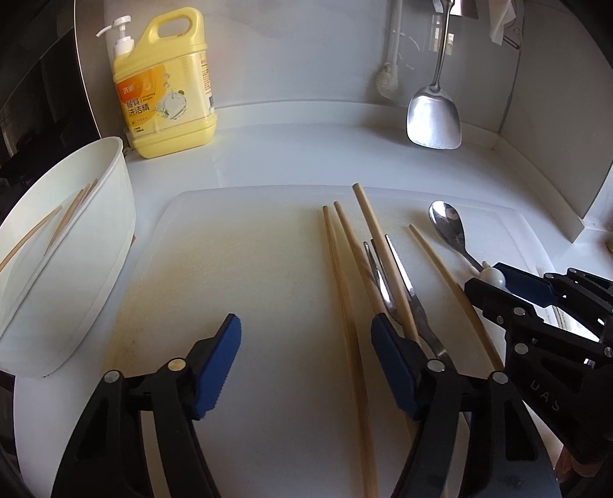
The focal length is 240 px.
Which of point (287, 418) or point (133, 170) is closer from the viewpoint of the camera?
point (287, 418)

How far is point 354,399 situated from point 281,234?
0.386 feet

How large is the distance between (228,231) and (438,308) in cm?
15.6

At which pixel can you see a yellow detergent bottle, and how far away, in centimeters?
(165, 86), 21.7 centimeters

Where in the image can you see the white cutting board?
(243, 277)

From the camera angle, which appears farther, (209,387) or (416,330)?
(416,330)

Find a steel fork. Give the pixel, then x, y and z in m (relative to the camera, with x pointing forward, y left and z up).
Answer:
(421, 320), at (0.124, -0.067, -0.041)

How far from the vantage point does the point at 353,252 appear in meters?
0.157

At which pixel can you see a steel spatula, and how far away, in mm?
[435, 117], 268 mm

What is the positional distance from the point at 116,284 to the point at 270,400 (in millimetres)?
155

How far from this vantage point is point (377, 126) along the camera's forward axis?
352 millimetres

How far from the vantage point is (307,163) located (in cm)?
25.7

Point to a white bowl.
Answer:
[91,269]

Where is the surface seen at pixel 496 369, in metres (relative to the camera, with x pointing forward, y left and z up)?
(0.097, -0.116, -0.072)

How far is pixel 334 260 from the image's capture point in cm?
15.3

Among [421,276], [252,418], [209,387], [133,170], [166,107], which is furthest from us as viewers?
[133,170]

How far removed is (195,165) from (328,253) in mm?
219

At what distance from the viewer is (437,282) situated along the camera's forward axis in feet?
0.468

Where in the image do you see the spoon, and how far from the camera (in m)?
(448,227), 0.166 m

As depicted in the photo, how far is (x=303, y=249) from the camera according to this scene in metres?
0.161

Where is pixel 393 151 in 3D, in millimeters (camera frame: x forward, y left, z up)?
(287, -116, 131)

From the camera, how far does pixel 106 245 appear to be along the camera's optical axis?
129mm

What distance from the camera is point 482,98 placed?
296mm
